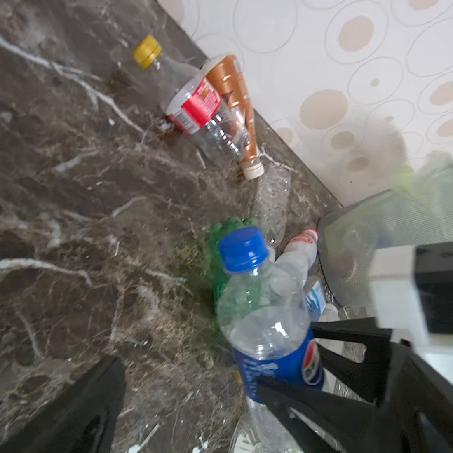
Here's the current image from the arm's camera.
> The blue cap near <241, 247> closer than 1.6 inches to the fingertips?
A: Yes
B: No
B
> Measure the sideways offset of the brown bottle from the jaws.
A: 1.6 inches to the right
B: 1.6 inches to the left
B
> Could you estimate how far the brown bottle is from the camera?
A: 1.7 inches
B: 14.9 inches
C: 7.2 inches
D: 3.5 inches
B
